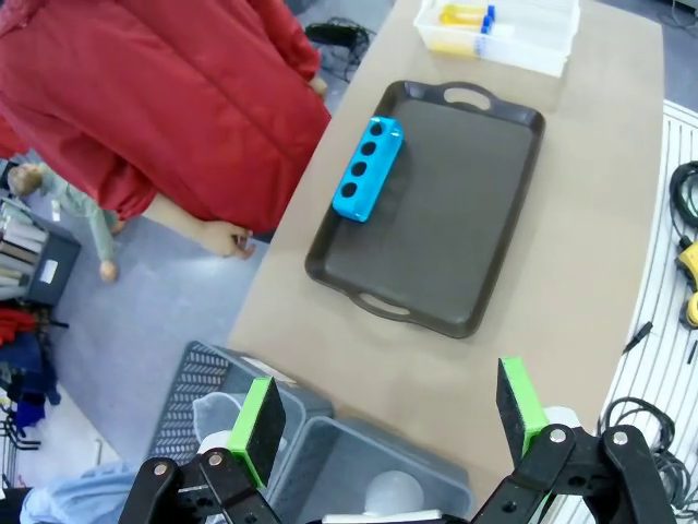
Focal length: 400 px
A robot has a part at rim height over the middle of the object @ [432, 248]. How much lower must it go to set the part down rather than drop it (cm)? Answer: 2.5 cm
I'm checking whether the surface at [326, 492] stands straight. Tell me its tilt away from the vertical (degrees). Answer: 88°
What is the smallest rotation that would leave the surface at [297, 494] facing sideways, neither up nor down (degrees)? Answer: 3°
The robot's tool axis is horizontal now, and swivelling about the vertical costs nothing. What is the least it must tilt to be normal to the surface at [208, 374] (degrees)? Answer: 1°
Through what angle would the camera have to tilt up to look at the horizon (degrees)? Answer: 66°
